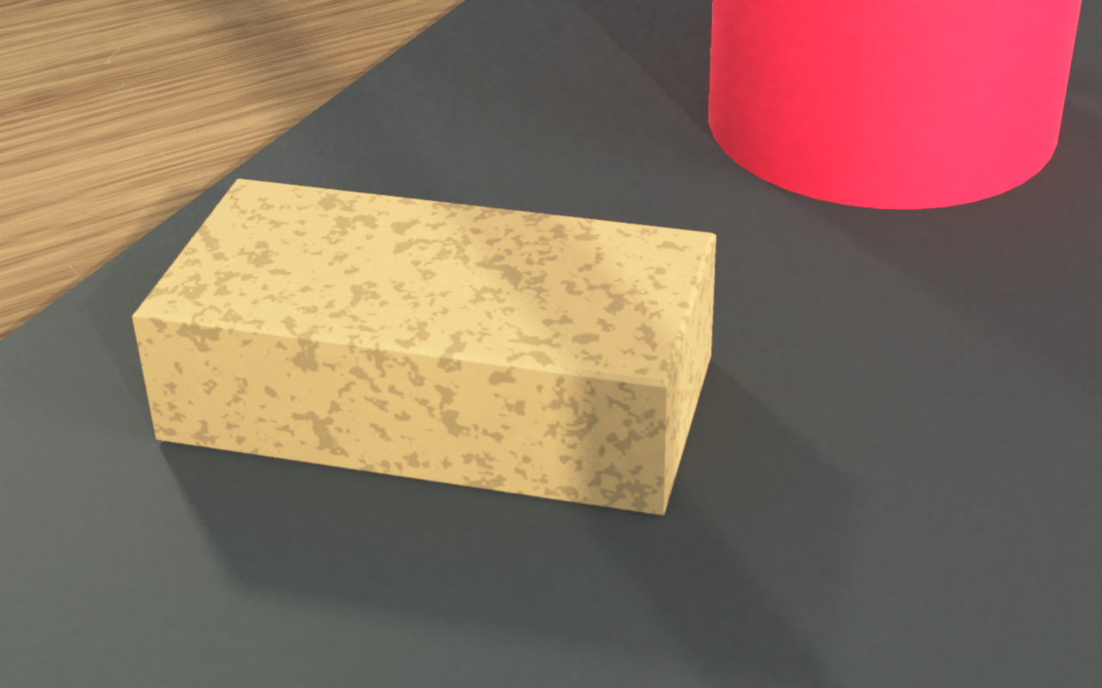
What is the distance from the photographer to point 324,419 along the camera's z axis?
0.985ft

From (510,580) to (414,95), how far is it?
16.9cm

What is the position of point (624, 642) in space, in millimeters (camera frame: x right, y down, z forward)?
(11, 46, 271)

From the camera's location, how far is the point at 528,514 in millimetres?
296

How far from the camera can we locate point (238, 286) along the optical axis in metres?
0.30

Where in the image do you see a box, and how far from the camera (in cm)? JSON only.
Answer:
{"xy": [435, 342], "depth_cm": 28.8}

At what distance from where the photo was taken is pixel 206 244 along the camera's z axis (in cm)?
31.4

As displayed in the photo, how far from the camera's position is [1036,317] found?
33.9 cm

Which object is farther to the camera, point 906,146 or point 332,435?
point 906,146

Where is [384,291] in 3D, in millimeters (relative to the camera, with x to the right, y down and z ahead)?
(-28, -9, 300)

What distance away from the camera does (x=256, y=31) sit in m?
0.46

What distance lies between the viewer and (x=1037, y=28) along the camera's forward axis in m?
0.36

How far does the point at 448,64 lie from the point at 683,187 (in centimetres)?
8.1

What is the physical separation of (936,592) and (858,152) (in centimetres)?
11.8

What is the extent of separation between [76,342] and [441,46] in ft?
0.46

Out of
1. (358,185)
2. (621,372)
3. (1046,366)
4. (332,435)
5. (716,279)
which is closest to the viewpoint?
(621,372)

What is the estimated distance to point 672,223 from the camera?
1.213ft

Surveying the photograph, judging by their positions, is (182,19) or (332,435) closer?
(332,435)
